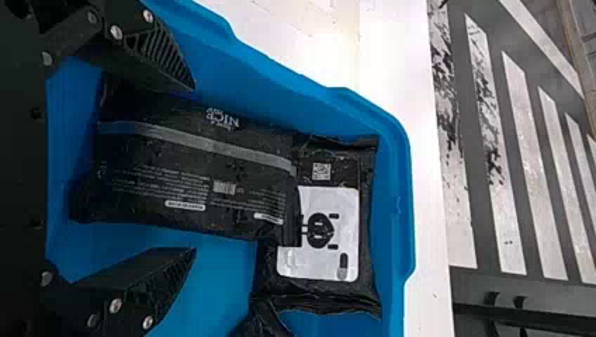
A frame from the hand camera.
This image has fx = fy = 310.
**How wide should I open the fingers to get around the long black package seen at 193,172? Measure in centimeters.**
7.9

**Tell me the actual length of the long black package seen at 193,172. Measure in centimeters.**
12.9

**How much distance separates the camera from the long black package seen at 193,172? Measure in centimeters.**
18.8

